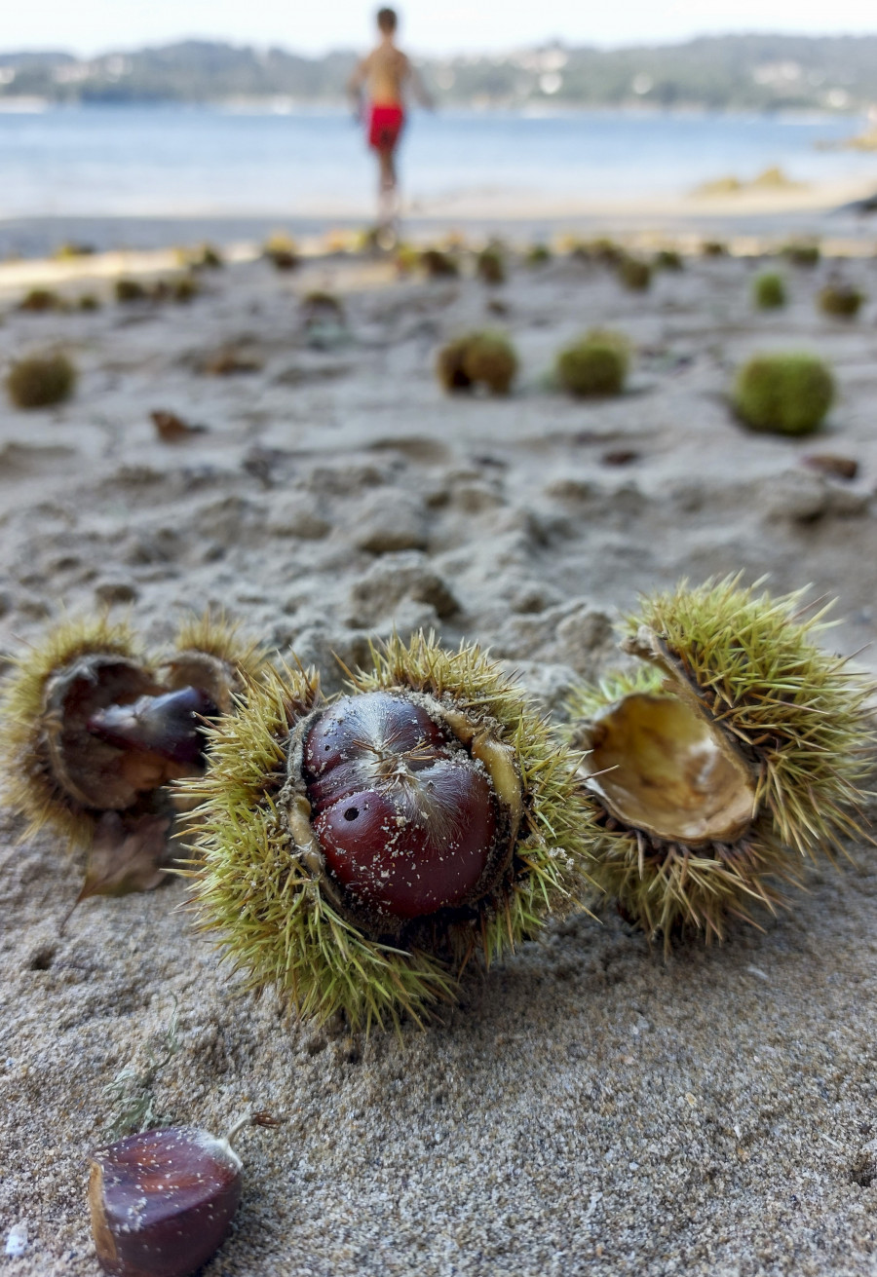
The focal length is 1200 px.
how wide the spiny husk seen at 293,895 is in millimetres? 70 millimeters
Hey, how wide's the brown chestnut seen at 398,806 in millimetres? 31 millimeters
